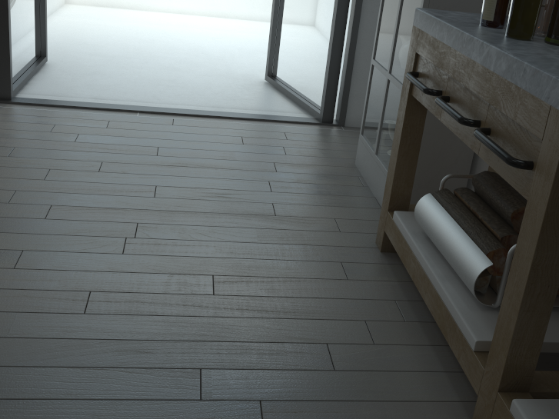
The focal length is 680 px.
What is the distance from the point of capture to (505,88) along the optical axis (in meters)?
1.73

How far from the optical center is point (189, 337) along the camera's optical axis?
6.91ft

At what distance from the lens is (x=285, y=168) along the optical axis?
3.50 m

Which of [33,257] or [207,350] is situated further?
[33,257]

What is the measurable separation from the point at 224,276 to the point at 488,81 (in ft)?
3.78

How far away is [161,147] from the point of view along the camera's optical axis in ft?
11.8

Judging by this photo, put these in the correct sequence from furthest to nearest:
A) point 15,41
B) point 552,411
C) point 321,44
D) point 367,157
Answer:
point 321,44, point 15,41, point 367,157, point 552,411

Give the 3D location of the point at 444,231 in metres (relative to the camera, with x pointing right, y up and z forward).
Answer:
(0.52, -0.07, 2.18)

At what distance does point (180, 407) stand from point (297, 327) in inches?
20.4

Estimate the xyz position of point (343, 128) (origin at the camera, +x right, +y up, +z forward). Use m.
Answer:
(0.40, 0.51, 4.26)

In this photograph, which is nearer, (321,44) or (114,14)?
(114,14)

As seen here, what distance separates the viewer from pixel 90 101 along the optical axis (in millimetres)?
4210

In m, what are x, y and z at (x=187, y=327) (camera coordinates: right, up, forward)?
(-0.29, -0.36, 2.15)

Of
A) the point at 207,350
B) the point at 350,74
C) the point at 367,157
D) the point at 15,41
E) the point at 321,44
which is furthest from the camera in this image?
the point at 321,44

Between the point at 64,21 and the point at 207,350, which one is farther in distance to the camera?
the point at 64,21

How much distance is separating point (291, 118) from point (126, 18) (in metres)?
3.55

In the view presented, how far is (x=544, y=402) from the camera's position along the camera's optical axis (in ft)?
5.40

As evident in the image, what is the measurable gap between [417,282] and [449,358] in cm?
28

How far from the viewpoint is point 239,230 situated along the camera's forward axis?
9.20ft

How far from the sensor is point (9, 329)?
6.73ft

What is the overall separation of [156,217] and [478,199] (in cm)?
130

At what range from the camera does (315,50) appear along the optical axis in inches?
835

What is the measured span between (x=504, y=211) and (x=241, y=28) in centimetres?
560
